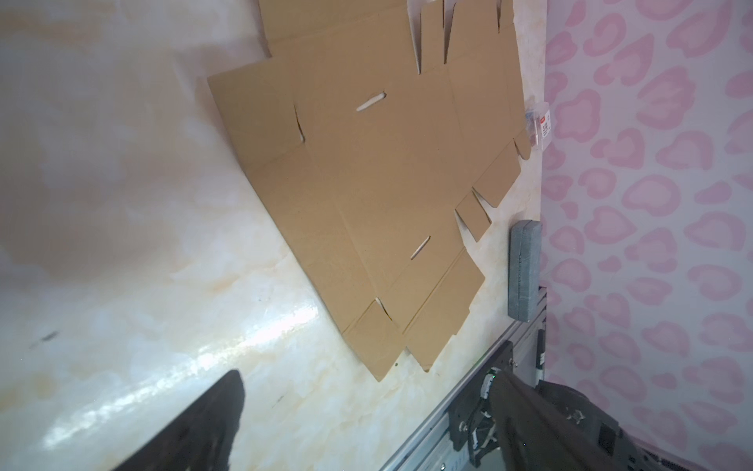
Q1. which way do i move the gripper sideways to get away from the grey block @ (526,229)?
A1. left

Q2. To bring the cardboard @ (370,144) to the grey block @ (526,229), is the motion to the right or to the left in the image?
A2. right

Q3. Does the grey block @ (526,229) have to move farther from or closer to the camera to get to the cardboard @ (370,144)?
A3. closer

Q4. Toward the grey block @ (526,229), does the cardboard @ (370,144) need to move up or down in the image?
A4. down

